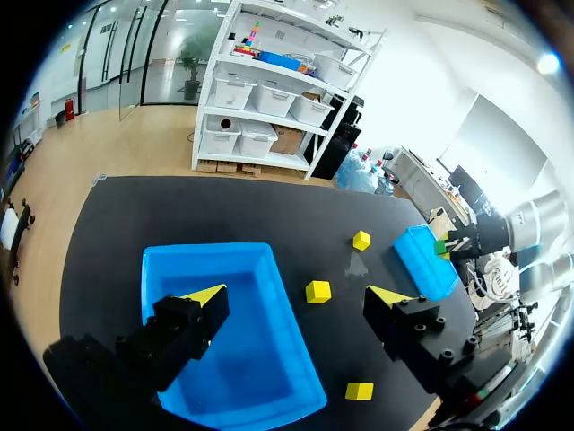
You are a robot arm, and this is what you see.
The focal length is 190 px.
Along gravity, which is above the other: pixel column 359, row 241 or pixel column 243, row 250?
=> Pixel column 243, row 250
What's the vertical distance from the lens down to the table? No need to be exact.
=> 28 cm
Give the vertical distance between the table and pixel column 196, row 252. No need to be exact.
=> 6 cm
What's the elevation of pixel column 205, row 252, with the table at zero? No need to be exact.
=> 6 cm
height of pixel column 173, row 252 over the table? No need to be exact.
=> 6 cm
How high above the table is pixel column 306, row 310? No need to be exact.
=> 0 cm
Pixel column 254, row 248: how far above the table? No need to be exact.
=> 7 cm
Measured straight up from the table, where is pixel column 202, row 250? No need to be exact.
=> 6 cm
